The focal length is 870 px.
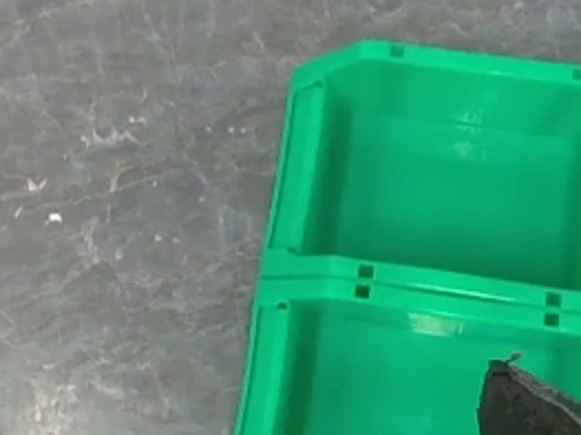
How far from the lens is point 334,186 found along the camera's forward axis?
0.50 metres

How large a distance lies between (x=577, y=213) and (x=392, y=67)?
0.14 metres

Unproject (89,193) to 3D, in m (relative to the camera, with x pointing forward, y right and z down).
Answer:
(0.514, -0.121, -0.014)

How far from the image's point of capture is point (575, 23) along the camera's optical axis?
1.710 ft

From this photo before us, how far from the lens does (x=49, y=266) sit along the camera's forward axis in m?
0.51

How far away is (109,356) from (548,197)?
26.7 cm

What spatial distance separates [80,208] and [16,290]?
2.43 inches

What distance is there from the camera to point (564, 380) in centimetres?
44.0

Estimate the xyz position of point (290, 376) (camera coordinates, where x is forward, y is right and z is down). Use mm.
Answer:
(458, 0, 85)

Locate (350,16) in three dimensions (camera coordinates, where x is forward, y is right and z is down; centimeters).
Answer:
(52.9, 3.5, -11.9)

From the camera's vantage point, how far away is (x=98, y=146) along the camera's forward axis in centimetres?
52.0

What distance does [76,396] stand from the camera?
48.9cm

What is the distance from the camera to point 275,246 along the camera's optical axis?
0.47 m

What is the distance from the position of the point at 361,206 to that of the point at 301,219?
5.7 centimetres

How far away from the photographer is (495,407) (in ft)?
0.47

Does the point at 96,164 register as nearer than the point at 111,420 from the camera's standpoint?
No

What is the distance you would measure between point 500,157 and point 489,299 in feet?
0.40

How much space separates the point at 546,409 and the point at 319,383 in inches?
14.44

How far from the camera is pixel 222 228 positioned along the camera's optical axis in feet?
1.66
